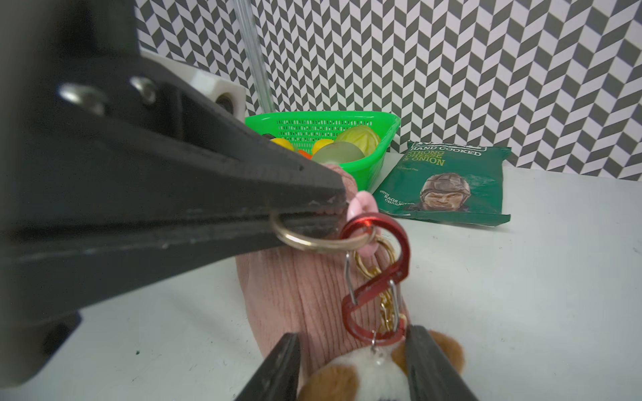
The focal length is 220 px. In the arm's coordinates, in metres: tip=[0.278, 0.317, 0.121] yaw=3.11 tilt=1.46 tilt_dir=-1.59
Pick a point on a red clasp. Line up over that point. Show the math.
Red clasp: at (395, 273)
Going straight down, the gripper lands at: (346, 337)
Offset right in the picture ≈ 0.021 m
Offset up in the picture ≈ 0.006 m
Picture right, in the arm's axes = (cos(yaw), sin(yaw)) = (cos(3.11), sin(3.11)) = (-1.000, 0.032)
Picture up, in the arm's axes = (-sin(yaw), cos(yaw)) = (-0.032, -1.000)
Move = offset right × picture right + offset up × picture up = 0.021 × (-1.000, 0.032) + 0.006 × (-0.032, -1.000) = (-0.021, -0.005) m
New position = tip + move = (0.278, 0.317) + (-0.021, -0.005) = (0.257, 0.312) m
Distance to move = √((-0.021)² + (-0.005)²) = 0.022 m
Lined up to begin with (within 0.02 m)? 0.022 ≥ 0.02, so no
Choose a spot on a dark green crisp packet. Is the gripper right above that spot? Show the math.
Dark green crisp packet: at (442, 184)
Going straight down, the gripper lands at: (346, 337)
Offset right in the picture ≈ 0.146 m
Offset up in the picture ≈ 0.249 m
Picture right, in the arm's axes = (cos(yaw), sin(yaw)) = (cos(3.11), sin(3.11)) = (-1.000, 0.032)
Picture up, in the arm's axes = (-sin(yaw), cos(yaw)) = (-0.032, -1.000)
Move = offset right × picture right + offset up × picture up = 0.146 × (-1.000, 0.032) + 0.249 × (-0.032, -1.000) = (-0.154, -0.244) m
New position = tip + move = (0.278, 0.317) + (-0.154, -0.244) = (0.124, 0.073) m
Distance to move = √((-0.154)² + (-0.244)²) = 0.289 m
Lined up (within 0.02 m)? 0.289 ≥ 0.02, so no
